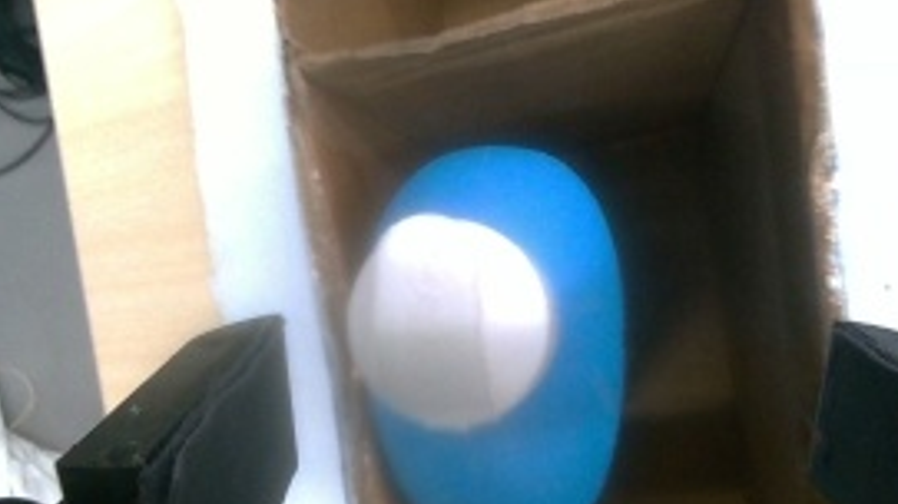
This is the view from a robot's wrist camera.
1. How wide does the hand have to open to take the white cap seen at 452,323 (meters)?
0.031 meters or so.
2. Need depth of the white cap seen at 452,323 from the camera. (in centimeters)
About 10.5 centimeters.
